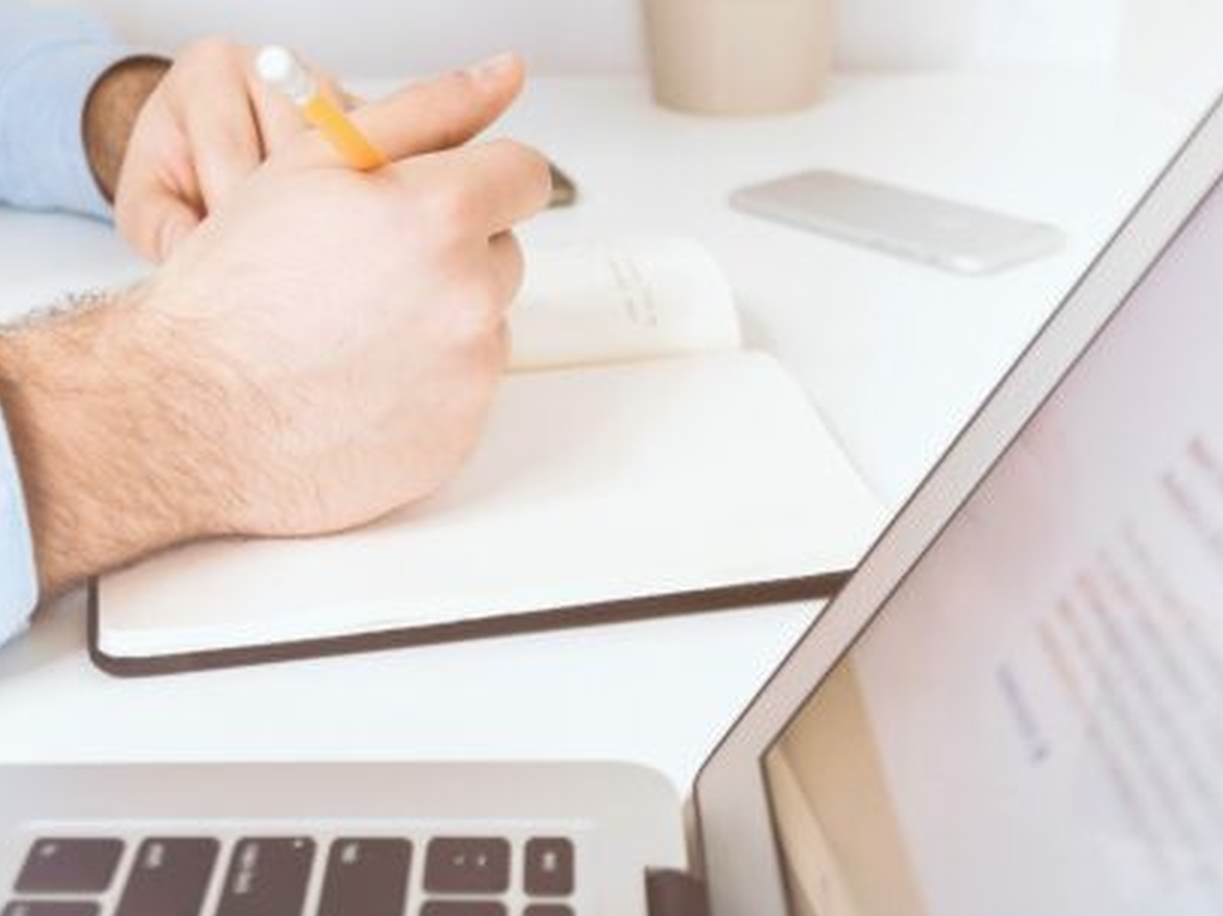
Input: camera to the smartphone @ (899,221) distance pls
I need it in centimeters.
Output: 79.8
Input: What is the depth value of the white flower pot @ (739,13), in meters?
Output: 0.946
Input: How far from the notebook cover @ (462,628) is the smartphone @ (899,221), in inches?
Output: 12.9
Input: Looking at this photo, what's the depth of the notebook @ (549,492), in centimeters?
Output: 58.9
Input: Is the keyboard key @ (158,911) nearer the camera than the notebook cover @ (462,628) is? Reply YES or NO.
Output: YES
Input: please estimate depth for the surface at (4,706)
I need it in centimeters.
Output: 52.8
